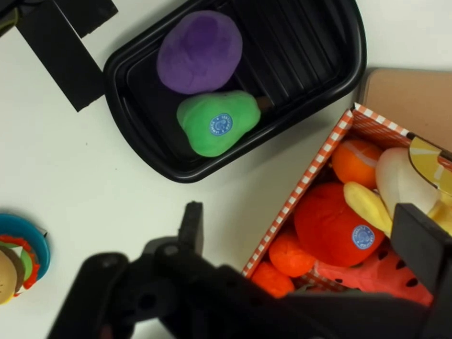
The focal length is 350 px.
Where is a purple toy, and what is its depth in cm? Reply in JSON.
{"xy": [200, 52], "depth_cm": 30.4}
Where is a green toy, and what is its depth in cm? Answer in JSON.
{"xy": [219, 116], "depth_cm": 32.6}
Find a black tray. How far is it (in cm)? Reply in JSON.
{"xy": [302, 64], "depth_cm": 35.9}
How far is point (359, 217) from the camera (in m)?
0.315
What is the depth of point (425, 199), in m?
0.272
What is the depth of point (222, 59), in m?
0.313
